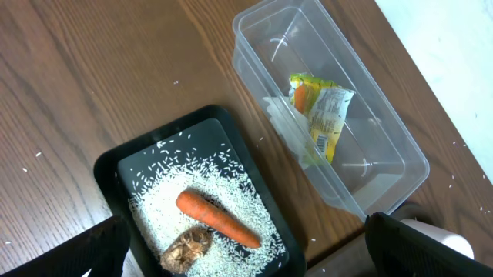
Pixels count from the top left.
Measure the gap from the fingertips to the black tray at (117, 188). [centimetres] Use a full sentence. From the end effector fingertips to the black tray at (117, 188) it is 30.0 centimetres.
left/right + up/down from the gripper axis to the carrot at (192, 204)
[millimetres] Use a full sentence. To line the gripper up with the carrot at (192, 204) in its own frame, it should move 73 millimetres left and 152 millimetres down.
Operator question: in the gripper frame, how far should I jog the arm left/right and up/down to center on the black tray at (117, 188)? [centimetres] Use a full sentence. The alignment correction needed for the black tray at (117, 188) in the gripper's own frame is 17.6 centimetres left and 13.7 centimetres down.
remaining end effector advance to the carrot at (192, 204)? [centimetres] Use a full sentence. Only counting the approach direction, the carrot at (192, 204) is forward of the fingertip plane by 18.9 centimetres.
